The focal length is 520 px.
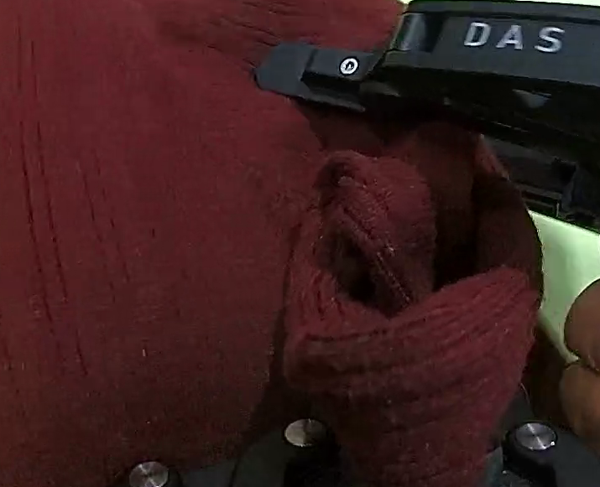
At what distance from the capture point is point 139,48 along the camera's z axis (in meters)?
0.125

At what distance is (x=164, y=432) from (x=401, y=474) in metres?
0.053

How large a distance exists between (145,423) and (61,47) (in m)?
0.086

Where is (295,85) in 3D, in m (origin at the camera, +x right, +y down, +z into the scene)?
(-0.002, -0.045, 0.144)

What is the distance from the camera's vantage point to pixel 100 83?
0.114 meters

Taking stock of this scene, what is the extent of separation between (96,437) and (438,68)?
0.097 meters

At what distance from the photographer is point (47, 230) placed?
9.6cm

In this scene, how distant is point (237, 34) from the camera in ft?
0.495

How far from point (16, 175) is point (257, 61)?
0.274 feet

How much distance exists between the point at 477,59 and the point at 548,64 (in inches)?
0.57

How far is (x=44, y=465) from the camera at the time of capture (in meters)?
0.081

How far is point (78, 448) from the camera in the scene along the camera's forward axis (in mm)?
86

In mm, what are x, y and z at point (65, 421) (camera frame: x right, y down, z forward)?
(-45, 33, 86)

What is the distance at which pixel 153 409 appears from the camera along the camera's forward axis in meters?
0.096

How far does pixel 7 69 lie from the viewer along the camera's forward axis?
3.91 inches

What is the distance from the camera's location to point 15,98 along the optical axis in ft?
0.325

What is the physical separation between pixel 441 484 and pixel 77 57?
4.58 inches

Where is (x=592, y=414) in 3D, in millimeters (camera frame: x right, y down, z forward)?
(64, 41, 99)
